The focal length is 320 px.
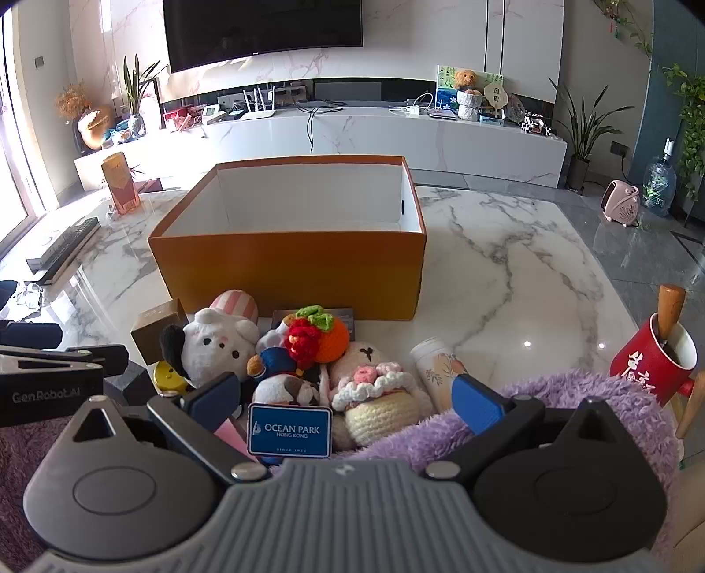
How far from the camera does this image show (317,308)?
279 mm

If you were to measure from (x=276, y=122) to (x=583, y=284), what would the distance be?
1.725 meters

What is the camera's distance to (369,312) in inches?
14.57

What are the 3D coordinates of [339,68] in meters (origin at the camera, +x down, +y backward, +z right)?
(-1.341, -1.597, -0.042)

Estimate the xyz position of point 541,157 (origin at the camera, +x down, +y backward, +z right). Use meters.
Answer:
(-0.816, -1.548, 1.128)

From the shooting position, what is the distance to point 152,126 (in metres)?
1.807

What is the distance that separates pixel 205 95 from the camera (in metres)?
1.750

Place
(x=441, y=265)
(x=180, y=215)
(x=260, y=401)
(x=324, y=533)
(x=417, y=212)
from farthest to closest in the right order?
(x=441, y=265) → (x=180, y=215) → (x=417, y=212) → (x=260, y=401) → (x=324, y=533)

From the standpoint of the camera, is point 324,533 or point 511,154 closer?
point 324,533

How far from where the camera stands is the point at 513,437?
66 millimetres

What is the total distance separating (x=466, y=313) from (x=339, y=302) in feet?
0.513

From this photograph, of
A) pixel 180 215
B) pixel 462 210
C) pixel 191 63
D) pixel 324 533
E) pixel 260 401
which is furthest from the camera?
pixel 191 63

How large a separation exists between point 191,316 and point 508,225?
0.530 meters

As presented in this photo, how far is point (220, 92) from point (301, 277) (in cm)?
206.7

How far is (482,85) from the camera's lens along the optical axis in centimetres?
150.9

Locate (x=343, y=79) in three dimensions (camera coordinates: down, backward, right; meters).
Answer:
(-1.324, -1.691, -0.020)

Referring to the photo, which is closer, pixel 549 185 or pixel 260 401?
pixel 260 401

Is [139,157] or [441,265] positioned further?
[139,157]

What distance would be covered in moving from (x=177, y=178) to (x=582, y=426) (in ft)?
7.539

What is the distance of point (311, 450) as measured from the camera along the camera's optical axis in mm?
215

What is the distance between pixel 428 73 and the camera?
61.19 inches

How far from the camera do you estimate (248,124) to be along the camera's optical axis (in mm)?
1651

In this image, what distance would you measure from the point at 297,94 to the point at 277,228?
165.3cm
